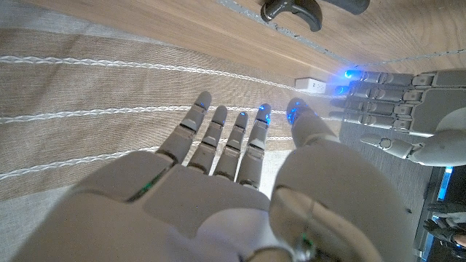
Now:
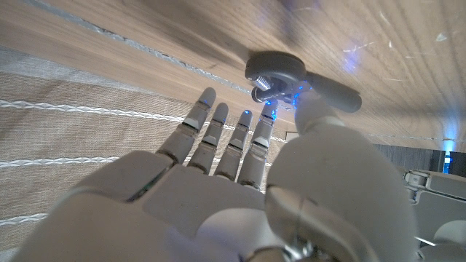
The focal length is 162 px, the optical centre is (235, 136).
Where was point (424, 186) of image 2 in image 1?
[430, 86]
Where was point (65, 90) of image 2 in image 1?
[84, 44]
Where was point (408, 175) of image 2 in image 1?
[415, 78]
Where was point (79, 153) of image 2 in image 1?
[108, 105]
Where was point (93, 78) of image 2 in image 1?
[106, 31]
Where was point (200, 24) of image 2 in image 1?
out of view
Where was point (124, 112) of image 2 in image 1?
[140, 64]
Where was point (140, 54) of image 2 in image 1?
out of view
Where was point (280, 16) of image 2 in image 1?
out of view
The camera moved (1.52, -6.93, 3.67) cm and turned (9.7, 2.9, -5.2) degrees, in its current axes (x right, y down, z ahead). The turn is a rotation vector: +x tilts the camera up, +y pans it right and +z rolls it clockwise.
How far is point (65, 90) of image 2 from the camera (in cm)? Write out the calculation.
Same point in image 1: (84, 44)
Lens distortion: small, but non-square pixels can throw off triangulation
Depth ~ 33.9 cm
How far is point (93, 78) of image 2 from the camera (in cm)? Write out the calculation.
Same point in image 1: (106, 31)
Lens distortion: small, but non-square pixels can throw off triangulation
Depth ~ 36.2 cm
